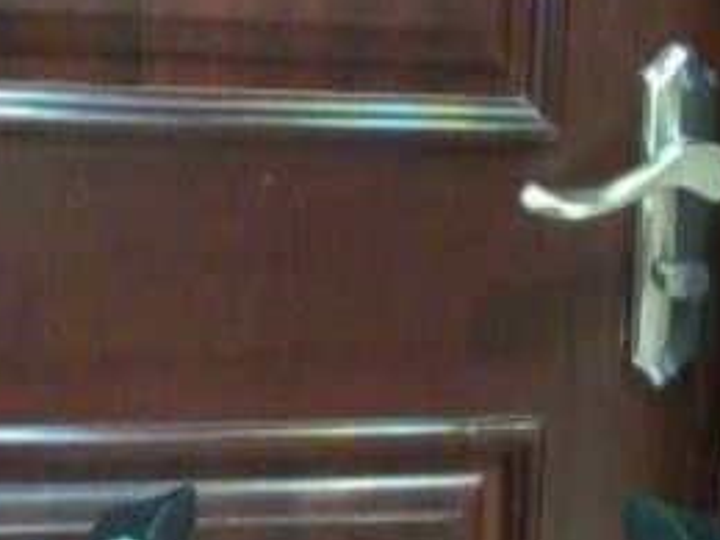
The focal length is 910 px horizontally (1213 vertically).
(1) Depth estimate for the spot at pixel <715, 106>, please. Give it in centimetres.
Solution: Close to 51.9 centimetres.
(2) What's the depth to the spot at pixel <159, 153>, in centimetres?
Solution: About 48.9 centimetres from the camera.
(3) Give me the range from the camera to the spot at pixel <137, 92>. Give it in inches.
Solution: It's 19.0 inches away.
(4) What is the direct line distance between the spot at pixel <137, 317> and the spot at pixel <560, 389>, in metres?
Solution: Estimated: 0.248 metres.
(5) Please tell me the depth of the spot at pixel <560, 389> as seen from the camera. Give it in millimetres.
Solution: Roughly 538 millimetres from the viewpoint.
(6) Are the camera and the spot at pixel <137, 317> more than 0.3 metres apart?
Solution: yes
